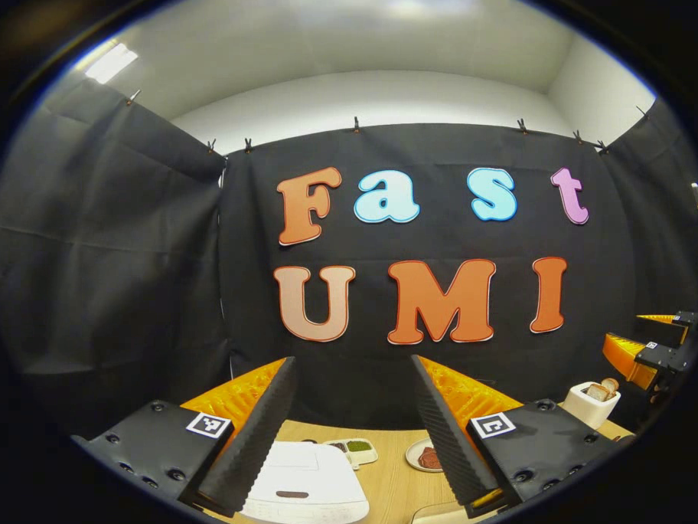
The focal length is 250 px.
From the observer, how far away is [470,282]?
699 mm

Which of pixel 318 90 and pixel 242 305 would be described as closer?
pixel 242 305

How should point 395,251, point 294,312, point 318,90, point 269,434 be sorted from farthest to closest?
point 318,90 → point 294,312 → point 395,251 → point 269,434

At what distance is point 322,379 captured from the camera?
32.81 inches

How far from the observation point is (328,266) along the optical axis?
0.864 metres

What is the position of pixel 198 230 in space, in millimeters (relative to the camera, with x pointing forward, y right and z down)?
(895, -641, -153)

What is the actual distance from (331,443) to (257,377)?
774mm

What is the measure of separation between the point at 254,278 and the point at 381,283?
0.538 m

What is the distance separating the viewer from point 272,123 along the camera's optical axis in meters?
1.265

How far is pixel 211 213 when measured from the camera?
3.240 feet

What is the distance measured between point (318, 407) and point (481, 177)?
1.177 meters

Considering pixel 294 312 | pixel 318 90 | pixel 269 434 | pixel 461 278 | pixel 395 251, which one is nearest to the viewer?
pixel 269 434

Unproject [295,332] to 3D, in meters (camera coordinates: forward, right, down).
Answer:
(0.879, -0.202, 0.302)

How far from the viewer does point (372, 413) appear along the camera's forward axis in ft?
2.463

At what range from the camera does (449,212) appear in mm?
754

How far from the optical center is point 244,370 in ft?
3.108

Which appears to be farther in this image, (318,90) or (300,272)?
(318,90)

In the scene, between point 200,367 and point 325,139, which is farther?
point 325,139

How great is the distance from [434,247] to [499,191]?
0.335m

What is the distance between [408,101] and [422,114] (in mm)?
159

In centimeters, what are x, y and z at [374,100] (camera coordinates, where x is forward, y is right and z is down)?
(112.5, 14.6, -105.9)

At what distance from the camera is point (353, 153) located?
91.8cm

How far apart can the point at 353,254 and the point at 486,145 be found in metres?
0.717
